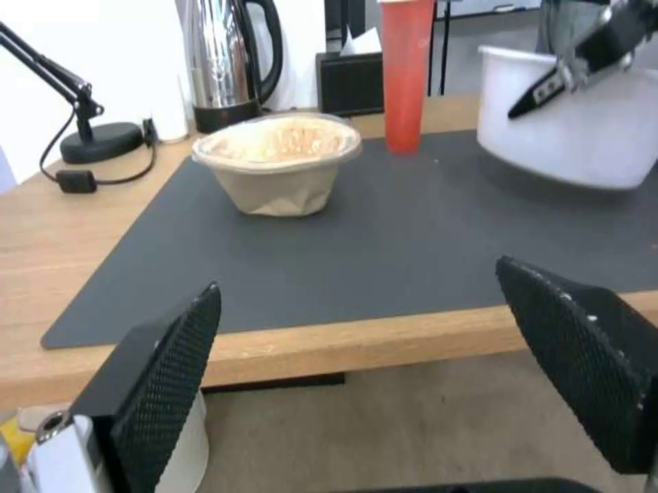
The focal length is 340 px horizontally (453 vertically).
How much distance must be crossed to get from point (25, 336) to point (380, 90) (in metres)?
0.678

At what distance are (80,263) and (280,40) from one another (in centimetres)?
54.2

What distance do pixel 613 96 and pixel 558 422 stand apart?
3.475 ft

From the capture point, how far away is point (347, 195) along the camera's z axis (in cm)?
45.6

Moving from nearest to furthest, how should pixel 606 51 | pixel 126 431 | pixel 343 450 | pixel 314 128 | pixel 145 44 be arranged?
pixel 126 431, pixel 606 51, pixel 314 128, pixel 145 44, pixel 343 450

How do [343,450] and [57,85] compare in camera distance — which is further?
[343,450]

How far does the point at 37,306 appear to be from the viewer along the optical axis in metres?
0.327

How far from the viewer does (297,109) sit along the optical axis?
85.0cm

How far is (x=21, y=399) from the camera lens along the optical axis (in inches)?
10.44

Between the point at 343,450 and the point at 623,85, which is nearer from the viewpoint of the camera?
the point at 623,85

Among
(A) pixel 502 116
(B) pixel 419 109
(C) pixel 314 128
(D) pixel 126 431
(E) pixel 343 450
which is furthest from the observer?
(E) pixel 343 450

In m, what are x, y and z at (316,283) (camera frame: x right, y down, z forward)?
(-0.010, 0.022, 0.323)

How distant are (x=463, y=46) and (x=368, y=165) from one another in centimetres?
287.0

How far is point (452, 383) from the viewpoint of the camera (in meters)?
1.223

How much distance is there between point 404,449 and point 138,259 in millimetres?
936

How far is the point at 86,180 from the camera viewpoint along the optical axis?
0.519m

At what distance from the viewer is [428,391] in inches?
47.40

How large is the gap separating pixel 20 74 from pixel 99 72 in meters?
0.185

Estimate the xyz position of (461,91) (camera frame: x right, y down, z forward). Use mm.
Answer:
(1213, -1095, 3015)

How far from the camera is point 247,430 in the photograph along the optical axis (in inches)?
44.72

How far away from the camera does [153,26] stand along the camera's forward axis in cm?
77.9

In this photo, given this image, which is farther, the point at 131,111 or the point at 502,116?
the point at 131,111

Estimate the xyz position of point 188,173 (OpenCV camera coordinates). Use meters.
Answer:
(-0.232, -0.100, 0.560)
